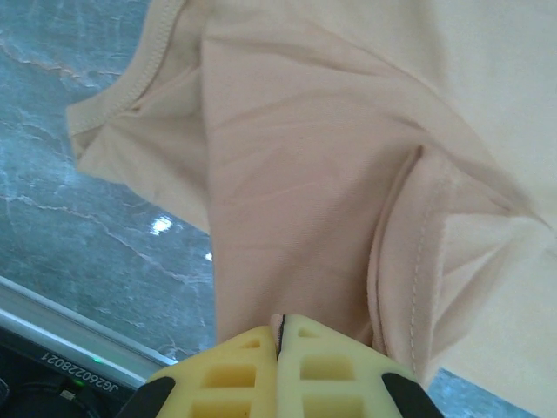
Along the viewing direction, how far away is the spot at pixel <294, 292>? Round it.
15 cm.

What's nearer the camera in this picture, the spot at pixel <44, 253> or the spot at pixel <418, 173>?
The spot at pixel <418, 173>.

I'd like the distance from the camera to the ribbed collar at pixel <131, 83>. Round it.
17 cm.

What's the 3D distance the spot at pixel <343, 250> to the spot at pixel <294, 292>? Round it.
3 cm.

